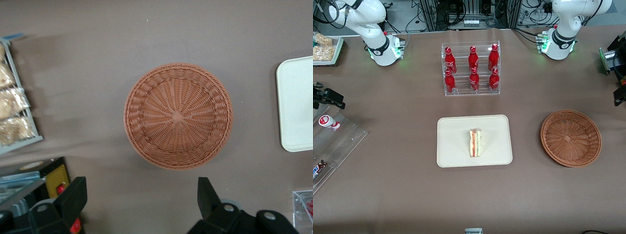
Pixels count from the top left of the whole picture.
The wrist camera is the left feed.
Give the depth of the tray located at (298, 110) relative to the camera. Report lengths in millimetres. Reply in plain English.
Relative to the camera, the tray located at (298, 110) sits at a depth of 540 mm.

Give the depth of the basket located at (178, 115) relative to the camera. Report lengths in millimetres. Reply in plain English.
Relative to the camera, the basket located at (178, 115) sits at a depth of 555 mm.

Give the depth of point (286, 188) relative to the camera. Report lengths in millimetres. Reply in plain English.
Relative to the camera, point (286, 188) sits at a depth of 578 mm.

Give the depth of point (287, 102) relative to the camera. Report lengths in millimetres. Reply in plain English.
Relative to the camera, point (287, 102) sits at a depth of 539 mm.

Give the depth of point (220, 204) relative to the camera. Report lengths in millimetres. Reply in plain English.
Relative to the camera, point (220, 204) sits at a depth of 108 mm.

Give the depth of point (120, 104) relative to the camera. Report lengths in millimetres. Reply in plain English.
Relative to the camera, point (120, 104) sits at a depth of 573 mm.

